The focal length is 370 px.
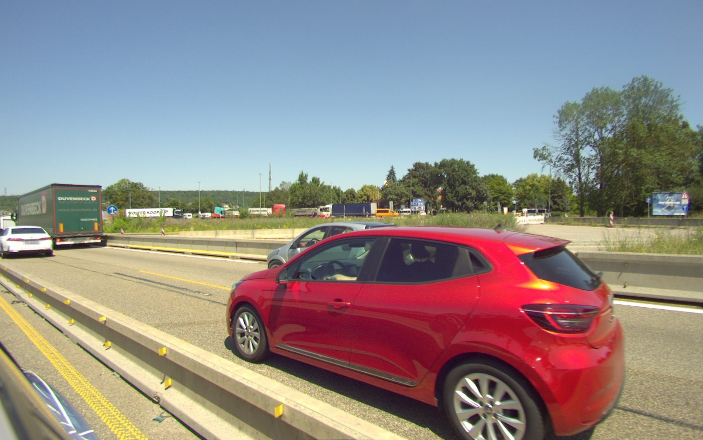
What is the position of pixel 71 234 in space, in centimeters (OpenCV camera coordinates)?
(-1665, 91, 2218)

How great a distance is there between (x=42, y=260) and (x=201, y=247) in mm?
7166

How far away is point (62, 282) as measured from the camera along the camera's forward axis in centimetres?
974

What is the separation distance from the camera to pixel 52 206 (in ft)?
73.0

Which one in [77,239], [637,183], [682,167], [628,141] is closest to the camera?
[77,239]

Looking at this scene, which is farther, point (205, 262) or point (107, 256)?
point (107, 256)

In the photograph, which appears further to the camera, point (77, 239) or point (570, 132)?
point (570, 132)

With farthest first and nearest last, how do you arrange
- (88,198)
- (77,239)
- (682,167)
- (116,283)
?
1. (682,167)
2. (77,239)
3. (88,198)
4. (116,283)

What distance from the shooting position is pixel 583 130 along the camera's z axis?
50445 mm

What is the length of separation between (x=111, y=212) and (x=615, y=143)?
5563cm

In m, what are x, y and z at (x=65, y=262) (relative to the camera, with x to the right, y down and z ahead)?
(-11.88, 1.81, 15.48)

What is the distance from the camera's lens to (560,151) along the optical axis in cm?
5635

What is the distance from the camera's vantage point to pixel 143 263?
47.4ft

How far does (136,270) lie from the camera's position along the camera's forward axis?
1210cm

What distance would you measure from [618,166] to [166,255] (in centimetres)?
5963

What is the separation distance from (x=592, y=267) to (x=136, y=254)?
69.2 feet

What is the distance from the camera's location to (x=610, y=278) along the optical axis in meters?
2.01

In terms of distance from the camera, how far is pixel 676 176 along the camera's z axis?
2085 inches

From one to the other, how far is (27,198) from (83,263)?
19.1 m

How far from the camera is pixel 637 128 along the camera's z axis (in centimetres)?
4389

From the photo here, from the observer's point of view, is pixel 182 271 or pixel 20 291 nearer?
pixel 20 291

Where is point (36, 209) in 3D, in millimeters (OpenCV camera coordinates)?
(-21673, -627, 25583)

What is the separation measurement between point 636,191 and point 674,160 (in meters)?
6.45
